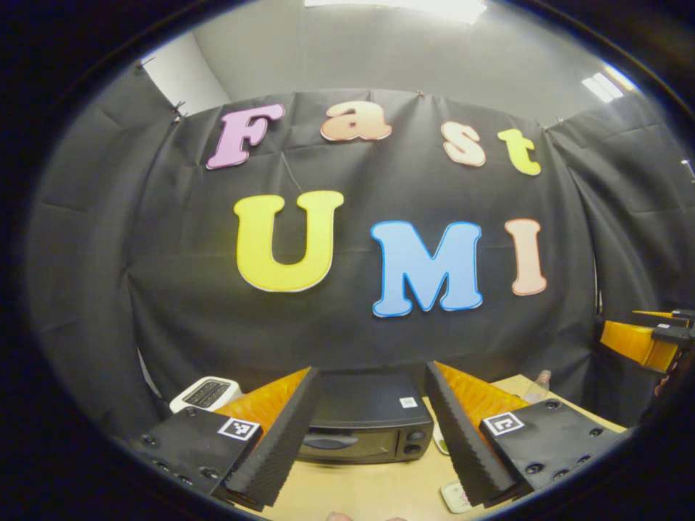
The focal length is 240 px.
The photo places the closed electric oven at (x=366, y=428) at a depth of 0.317 m.
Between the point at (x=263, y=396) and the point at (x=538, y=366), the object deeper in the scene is the point at (x=538, y=366).
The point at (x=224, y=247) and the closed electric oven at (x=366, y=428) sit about 0.673 m from each other.
